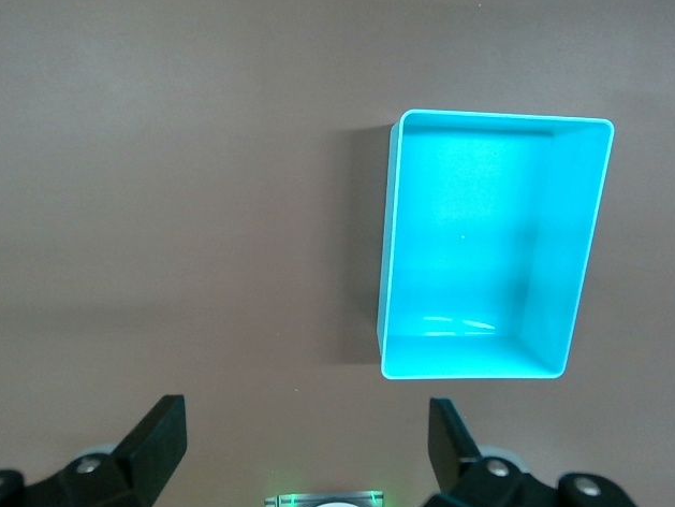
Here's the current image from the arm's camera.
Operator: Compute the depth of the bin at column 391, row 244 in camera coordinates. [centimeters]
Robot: 47.8cm from the camera.
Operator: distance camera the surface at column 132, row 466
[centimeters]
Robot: About 11.3cm from the camera.
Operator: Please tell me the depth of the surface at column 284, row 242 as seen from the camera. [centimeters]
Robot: Somewhere near 56.7cm.
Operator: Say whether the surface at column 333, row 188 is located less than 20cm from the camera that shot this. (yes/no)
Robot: No
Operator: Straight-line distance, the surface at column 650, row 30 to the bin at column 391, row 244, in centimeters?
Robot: They're about 43.7cm apart.
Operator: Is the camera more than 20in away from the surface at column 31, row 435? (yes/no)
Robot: Yes
